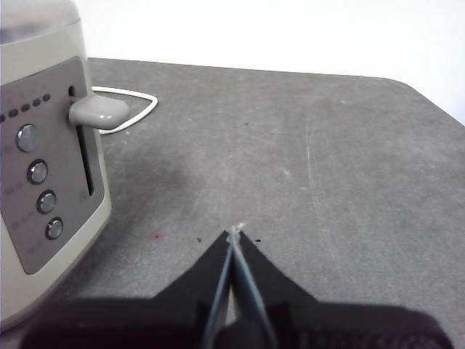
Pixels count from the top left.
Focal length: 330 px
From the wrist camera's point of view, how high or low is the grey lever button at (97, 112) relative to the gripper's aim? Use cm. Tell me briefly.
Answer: A correction of 3.7cm up.
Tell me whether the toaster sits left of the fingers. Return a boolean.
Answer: True
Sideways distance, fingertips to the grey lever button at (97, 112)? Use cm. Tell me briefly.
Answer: From here, 8.0cm to the left.
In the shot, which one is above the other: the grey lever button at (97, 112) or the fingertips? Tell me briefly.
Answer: The grey lever button at (97, 112) appears above the fingertips in the shot.
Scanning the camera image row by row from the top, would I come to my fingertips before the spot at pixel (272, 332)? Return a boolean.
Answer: True.
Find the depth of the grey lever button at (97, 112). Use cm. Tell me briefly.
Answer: Approximately 18.9cm.
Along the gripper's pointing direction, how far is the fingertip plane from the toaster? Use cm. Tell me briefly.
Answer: 6.1cm along the approach axis.
